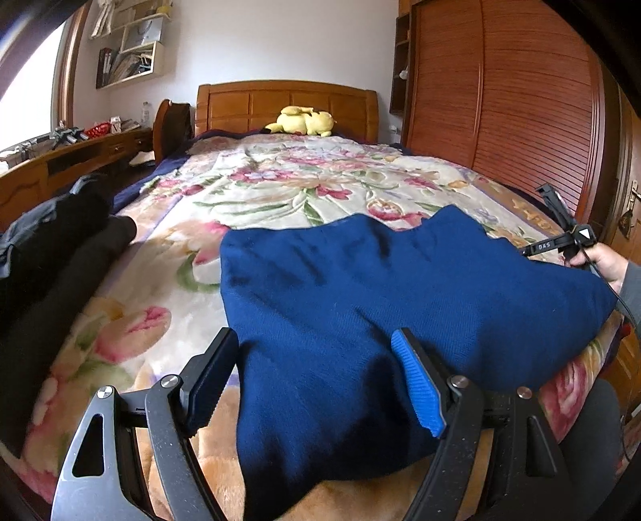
Checking: how far is the yellow plush toy from my camera right now (cm)? Just the number.

143

Can you tell how far the floral bed cover seen at <289, 188> is from the camera (cm)? Just the number.

57

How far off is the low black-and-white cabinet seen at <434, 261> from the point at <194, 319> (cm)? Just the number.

No low black-and-white cabinet in this image.

the depth at the point at <281, 77> (cm)? Just the number.

148

Not the pixel distance, the real one: how far is the point at <356, 116> from the point at <255, 455> (cm)? Just the number.

211

